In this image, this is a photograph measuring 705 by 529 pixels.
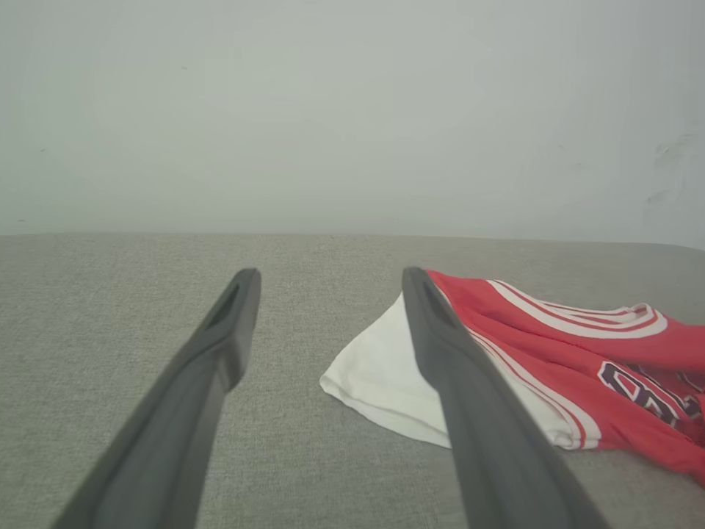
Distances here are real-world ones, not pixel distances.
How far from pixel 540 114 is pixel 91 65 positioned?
647 mm

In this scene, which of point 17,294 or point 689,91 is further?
point 689,91

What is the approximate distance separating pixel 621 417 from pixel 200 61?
22.02 inches

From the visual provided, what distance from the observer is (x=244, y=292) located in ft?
0.29

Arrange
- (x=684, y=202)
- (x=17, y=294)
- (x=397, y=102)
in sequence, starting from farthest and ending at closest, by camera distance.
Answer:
(x=684, y=202) → (x=397, y=102) → (x=17, y=294)

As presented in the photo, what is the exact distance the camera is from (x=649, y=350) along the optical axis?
258 mm

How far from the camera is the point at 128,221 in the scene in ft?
1.77

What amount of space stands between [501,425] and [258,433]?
0.577 feet

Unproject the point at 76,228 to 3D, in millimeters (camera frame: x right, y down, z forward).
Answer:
(-428, -55, 532)

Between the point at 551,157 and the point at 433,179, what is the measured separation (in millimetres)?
211

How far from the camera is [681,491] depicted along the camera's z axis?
20.4 centimetres

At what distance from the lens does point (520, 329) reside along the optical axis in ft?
0.95

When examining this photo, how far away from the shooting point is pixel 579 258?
1.463 feet

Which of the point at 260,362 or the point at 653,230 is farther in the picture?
the point at 653,230

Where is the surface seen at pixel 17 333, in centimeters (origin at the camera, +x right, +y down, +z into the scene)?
(-24.1, 5.0, 24.4)

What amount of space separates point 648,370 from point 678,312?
0.16m

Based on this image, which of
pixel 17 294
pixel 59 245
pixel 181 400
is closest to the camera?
pixel 181 400

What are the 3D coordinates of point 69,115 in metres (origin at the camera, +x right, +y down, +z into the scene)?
(-0.380, -0.200, 0.451)

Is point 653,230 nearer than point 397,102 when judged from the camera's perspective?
No

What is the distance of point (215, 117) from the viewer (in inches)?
19.11

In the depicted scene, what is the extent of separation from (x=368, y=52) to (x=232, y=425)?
0.48 meters

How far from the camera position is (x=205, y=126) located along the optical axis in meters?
0.49

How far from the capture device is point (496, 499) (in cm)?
5.7
